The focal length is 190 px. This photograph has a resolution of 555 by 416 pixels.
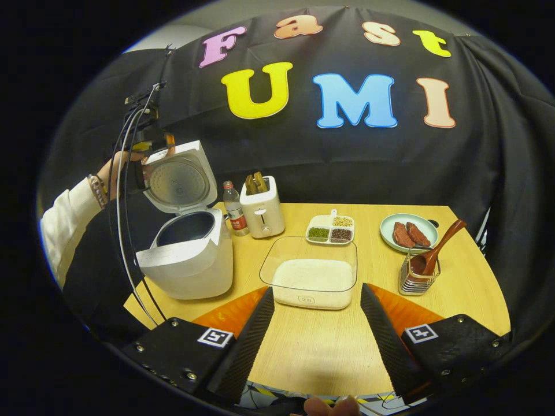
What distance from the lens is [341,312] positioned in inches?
13.43

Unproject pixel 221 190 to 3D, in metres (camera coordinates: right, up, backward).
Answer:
(-0.323, 0.109, -1.020)

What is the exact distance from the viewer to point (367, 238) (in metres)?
0.548

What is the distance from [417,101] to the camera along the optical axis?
0.499 metres

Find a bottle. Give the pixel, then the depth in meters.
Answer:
(234, 211), 0.639 meters

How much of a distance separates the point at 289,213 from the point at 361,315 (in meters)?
0.554

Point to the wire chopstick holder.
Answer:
(417, 280)

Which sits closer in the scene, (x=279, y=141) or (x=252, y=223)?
(x=252, y=223)

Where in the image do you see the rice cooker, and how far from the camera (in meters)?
(188, 260), 0.341 meters

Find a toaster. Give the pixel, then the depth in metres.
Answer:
(258, 211), 0.596 metres

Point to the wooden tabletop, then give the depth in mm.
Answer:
(319, 346), 273 mm

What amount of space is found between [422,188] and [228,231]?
0.858m

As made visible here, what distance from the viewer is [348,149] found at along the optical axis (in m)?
0.732

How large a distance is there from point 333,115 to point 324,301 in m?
0.770

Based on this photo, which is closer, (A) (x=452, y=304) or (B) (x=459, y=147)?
(A) (x=452, y=304)

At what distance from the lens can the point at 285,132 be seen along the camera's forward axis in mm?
771

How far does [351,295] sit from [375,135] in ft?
2.318

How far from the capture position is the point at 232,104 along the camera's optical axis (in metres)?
0.729

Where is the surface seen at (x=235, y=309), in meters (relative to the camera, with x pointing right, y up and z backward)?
(-0.032, -0.076, -0.105)

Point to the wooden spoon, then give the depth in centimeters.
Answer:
[437, 248], 28.4 centimeters

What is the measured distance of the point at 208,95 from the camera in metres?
0.730

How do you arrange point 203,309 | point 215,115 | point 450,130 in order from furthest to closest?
point 215,115 → point 450,130 → point 203,309

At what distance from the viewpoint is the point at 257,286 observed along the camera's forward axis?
0.467 metres
